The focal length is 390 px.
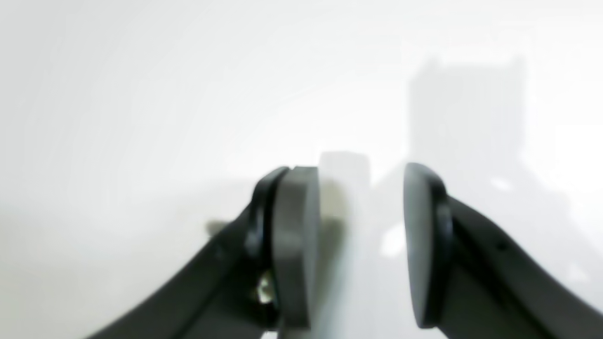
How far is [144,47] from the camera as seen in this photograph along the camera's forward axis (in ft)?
0.501

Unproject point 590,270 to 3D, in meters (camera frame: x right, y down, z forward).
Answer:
(0.099, 0.034, 0.117)

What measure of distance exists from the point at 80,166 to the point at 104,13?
5.7 cm

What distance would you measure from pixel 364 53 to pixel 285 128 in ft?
0.128

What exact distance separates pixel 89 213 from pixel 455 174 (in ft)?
0.441

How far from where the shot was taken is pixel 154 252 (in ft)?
0.484

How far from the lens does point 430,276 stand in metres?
0.082

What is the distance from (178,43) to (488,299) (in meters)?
0.134

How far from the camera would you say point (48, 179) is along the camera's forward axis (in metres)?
0.157

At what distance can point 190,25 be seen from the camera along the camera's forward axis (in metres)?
0.150

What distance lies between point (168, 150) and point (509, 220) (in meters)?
0.125

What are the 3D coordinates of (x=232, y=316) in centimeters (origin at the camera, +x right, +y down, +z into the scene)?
(-1.3, 2.9, 7.7)

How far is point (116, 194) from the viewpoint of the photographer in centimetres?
15.2

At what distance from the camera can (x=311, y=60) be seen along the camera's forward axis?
14.2 cm

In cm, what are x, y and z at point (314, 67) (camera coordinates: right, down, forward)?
(0.5, -3.6, 14.1)

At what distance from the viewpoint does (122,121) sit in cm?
15.2

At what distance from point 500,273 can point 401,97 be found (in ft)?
0.271

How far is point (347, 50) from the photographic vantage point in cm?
14.0
